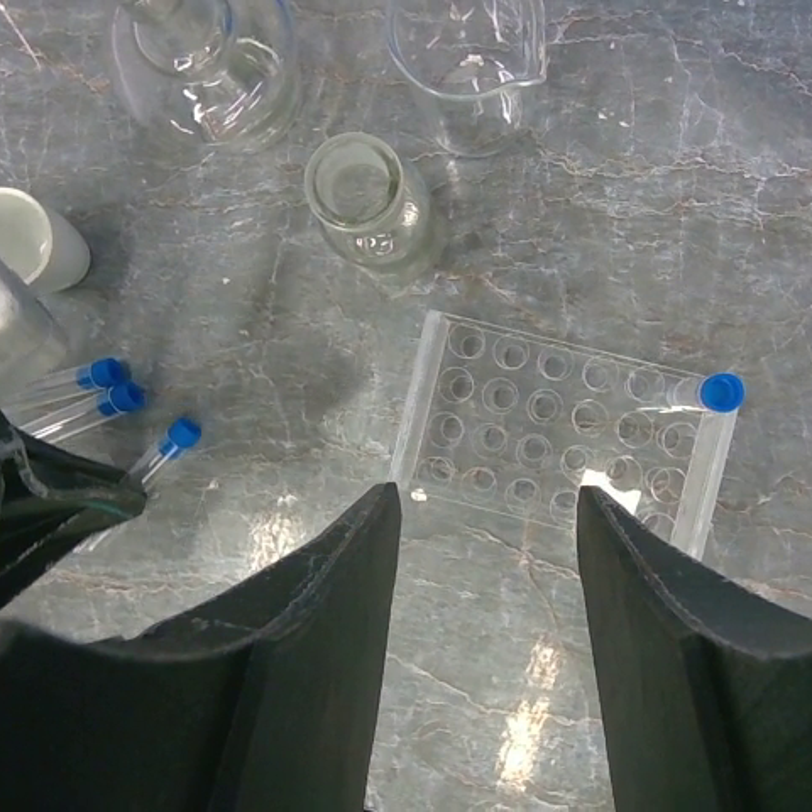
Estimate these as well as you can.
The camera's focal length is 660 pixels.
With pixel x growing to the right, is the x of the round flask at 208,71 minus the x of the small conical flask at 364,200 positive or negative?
negative
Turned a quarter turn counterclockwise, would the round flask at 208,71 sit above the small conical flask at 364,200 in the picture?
no
